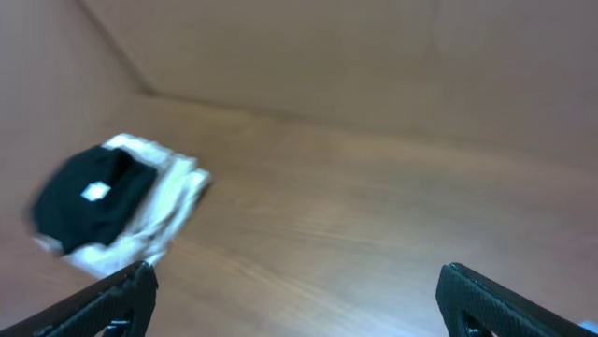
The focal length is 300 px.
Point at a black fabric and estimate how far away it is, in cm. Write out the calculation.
Location: (81, 221)
Edge pixels: (61, 242), (121, 150)
Apparent size = √((121 − 61)² + (242 − 150)²) = 110 px
Physical size ≈ 20.0 cm
Distance from the camera = focal length × physical size ÷ apparent size = 300 × 20.0 ÷ 110 = 54.5 cm
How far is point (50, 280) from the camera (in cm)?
62.7
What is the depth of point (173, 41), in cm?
75.1
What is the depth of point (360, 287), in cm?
48.8
